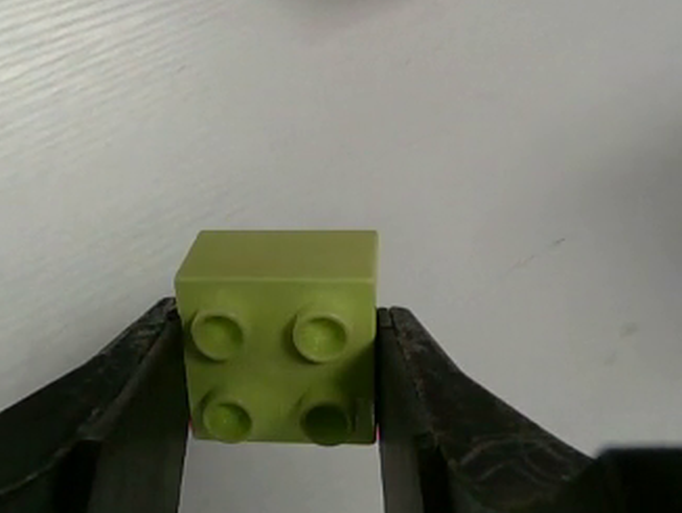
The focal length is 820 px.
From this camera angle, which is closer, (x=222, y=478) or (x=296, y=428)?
(x=296, y=428)

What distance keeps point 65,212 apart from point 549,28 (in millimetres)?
199

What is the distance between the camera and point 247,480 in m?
0.30

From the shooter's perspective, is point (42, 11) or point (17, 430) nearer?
point (17, 430)

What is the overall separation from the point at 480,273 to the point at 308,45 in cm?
11.0

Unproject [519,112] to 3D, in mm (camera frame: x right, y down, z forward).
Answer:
(71, -57, 326)

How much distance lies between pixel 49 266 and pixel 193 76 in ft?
0.26

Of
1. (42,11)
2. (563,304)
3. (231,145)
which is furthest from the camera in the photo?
(563,304)

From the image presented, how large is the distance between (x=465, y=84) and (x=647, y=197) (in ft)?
0.32

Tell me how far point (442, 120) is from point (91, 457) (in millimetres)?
252

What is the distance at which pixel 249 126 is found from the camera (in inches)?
11.28

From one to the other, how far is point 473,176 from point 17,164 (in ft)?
0.55

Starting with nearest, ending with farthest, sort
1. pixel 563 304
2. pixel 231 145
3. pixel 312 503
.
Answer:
pixel 231 145 → pixel 312 503 → pixel 563 304

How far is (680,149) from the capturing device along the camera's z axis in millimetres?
356

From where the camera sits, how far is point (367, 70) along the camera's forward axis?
301 millimetres

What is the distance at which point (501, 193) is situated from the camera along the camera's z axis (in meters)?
0.33

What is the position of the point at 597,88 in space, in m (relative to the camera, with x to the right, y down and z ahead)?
(0.105, -0.069, 0.338)

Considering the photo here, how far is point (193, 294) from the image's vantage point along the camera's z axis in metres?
0.13

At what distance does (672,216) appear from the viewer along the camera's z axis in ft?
1.17

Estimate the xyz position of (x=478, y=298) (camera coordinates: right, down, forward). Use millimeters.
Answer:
(54, 16, 325)

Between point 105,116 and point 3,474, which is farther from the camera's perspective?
point 105,116

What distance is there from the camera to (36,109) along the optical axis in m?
0.26

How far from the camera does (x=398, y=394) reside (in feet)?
0.35
